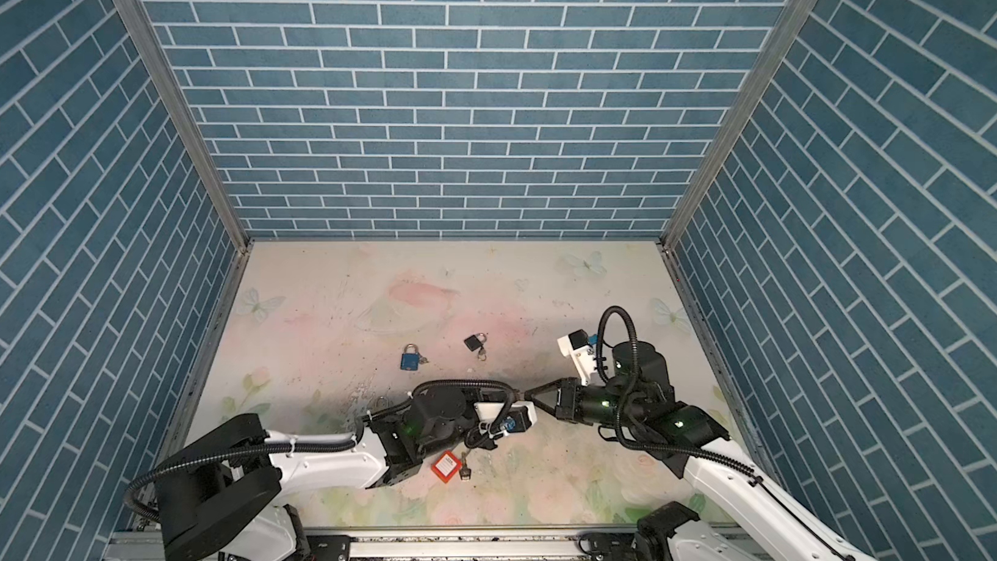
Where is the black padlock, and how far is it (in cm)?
(473, 342), 102.3 cm
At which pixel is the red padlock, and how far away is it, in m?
(446, 466), 0.839 m
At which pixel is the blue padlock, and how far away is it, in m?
(409, 359), 0.992 m
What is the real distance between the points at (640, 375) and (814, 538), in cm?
22.9
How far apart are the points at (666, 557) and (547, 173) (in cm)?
81.0
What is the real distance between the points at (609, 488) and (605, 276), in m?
0.530
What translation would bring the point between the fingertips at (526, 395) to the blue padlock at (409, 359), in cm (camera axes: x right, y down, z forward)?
-21.3, -2.0, 22.8
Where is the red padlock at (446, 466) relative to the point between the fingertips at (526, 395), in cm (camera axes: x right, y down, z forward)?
-13.4, 15.2, 7.5
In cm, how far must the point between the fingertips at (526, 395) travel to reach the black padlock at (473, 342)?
27.4
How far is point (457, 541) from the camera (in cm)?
78.6
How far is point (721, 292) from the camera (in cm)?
106.2
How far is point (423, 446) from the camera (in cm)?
62.2
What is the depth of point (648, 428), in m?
0.594
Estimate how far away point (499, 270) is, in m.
1.174
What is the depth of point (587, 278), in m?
1.168
